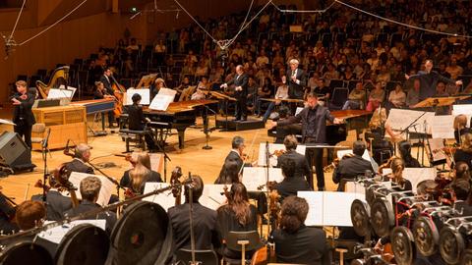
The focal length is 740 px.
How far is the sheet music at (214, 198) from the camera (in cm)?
782.0
